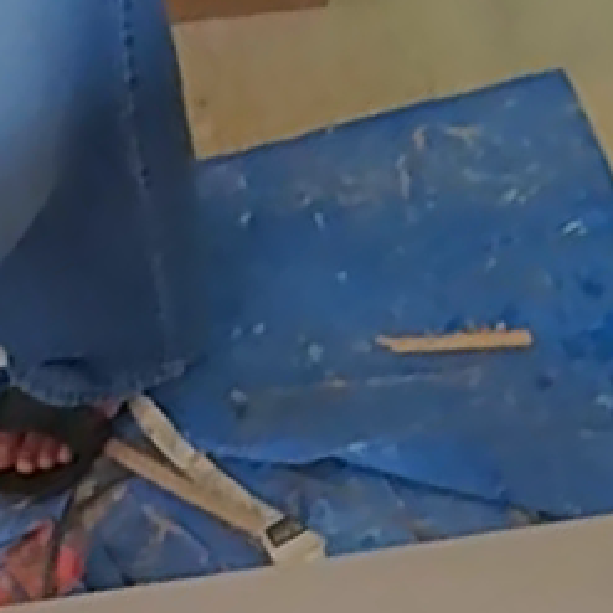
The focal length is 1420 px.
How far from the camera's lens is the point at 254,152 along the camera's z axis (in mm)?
1573

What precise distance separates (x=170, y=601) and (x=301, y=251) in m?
0.86

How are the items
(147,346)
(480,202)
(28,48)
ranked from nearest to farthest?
1. (28,48)
2. (147,346)
3. (480,202)

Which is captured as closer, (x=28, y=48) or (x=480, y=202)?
(x=28, y=48)

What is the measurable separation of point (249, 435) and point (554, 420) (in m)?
0.30

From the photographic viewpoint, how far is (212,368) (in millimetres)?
1426

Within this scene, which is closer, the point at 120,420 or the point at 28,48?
the point at 28,48

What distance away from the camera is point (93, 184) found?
3.508 ft

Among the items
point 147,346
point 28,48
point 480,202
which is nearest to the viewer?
point 28,48

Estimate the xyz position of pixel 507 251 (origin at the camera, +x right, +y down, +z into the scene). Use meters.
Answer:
(0.211, -0.057, 1.491)

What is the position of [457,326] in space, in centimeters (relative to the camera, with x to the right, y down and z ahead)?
(15.4, 2.0, 144.3)

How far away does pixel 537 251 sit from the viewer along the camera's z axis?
1488 mm

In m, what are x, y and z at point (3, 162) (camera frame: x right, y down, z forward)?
(-0.205, -0.097, 0.992)

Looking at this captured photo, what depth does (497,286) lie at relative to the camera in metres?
1.47

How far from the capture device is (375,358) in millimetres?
1430

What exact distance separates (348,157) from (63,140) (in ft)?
1.95

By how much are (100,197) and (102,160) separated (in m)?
0.05

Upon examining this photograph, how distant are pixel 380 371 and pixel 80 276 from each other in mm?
365

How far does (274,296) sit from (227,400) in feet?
0.43

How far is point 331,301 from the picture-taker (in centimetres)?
147.1

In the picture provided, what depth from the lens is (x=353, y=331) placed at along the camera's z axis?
145.0 cm

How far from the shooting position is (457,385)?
4.596ft

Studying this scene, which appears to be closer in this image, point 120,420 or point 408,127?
point 120,420
